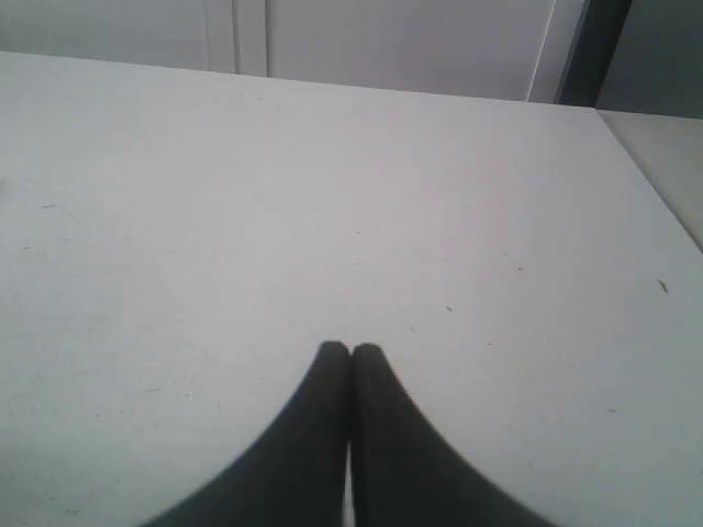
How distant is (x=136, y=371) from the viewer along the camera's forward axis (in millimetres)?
314

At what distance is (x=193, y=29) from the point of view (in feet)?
2.726

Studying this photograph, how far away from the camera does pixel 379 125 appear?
0.602 meters

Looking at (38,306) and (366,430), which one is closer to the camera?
(366,430)

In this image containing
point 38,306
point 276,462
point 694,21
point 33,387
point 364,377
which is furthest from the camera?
point 694,21

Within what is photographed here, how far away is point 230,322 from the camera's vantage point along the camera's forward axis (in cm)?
34.9

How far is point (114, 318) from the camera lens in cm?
34.5

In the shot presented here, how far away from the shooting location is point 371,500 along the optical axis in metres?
0.065

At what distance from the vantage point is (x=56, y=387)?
0.302 meters

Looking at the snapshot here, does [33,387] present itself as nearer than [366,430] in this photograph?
No

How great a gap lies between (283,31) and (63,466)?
0.741 meters

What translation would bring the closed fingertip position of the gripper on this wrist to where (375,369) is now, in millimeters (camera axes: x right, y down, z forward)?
(5, -7, -16)

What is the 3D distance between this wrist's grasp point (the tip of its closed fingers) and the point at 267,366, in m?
0.212

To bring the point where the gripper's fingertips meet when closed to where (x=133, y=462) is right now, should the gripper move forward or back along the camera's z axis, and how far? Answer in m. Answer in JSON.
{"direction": "forward", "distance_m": 0.150}

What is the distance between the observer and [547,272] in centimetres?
41.2

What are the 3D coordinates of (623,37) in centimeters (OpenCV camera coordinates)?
(48.9, -36.4, 97.9)

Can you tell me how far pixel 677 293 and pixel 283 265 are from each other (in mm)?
291

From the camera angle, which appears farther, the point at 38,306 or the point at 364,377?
the point at 38,306

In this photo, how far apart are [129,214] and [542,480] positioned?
1.142 ft

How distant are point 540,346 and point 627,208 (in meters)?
0.218

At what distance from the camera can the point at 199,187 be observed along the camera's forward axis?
18.75 inches

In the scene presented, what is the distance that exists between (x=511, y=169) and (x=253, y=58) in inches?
19.71

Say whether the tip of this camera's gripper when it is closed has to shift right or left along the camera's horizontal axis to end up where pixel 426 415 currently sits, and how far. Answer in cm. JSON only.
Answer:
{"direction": "right", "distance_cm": 4.3}

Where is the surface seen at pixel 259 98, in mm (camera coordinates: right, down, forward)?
(-107, -169, 641)

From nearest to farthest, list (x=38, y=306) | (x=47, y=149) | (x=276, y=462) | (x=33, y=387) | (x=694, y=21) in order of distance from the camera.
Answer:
(x=276, y=462)
(x=33, y=387)
(x=38, y=306)
(x=47, y=149)
(x=694, y=21)

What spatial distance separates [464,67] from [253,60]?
357 millimetres

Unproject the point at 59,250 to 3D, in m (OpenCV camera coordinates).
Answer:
(-0.210, 0.007, 0.395)
